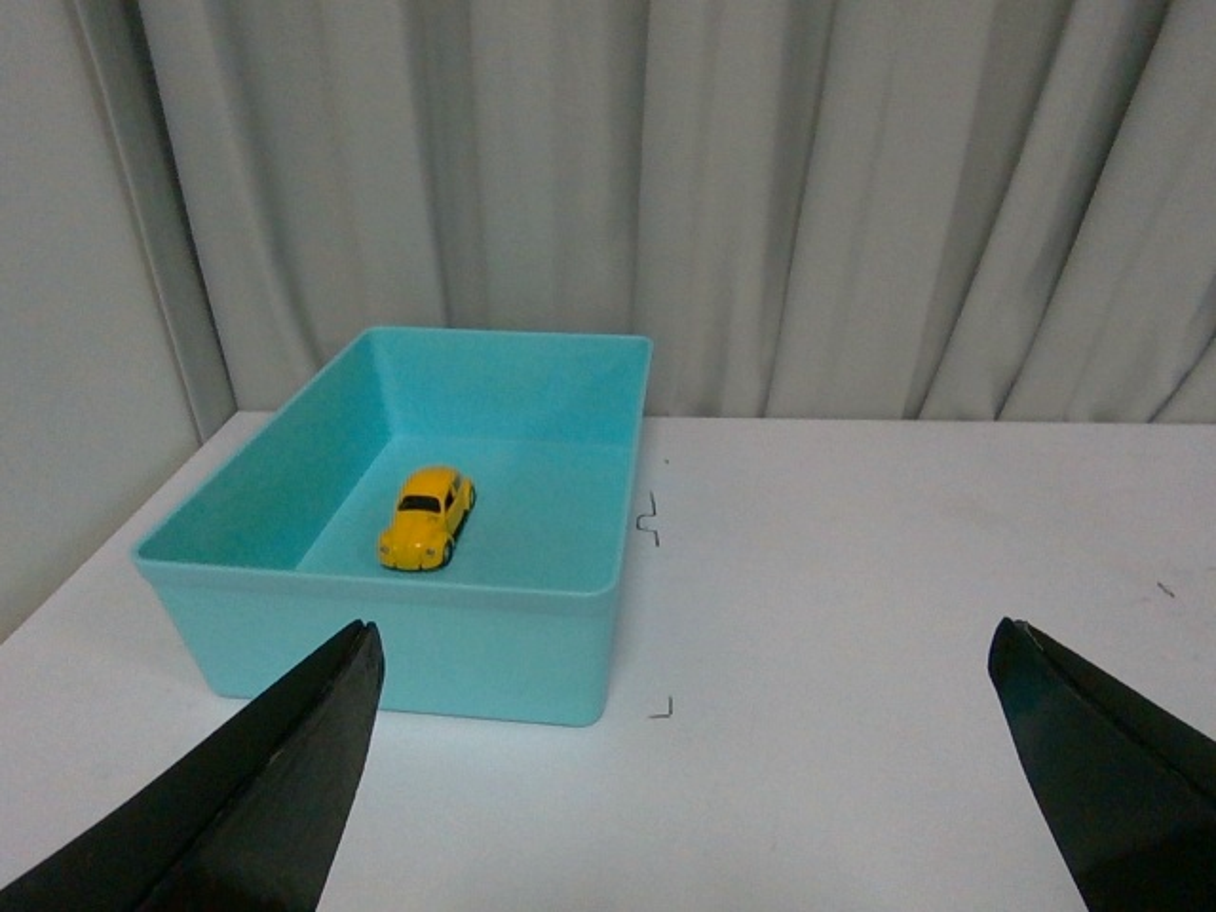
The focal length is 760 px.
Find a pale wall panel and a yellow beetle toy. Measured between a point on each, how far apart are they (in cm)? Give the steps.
Pale wall panel: pixel (76, 285), depth ≈ 51.2 cm
Yellow beetle toy: pixel (428, 519), depth ≈ 49.0 cm
Difference across the image ≈ 29.2 cm
Depth difference = 51.2 − 49.0 = 2.2 cm
Total distance = √(difference across the image² + depth difference²) = √(29.2² + 2.2²) = 29.3 cm
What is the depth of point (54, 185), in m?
0.490
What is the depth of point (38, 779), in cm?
37.1
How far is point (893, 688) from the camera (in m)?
0.429
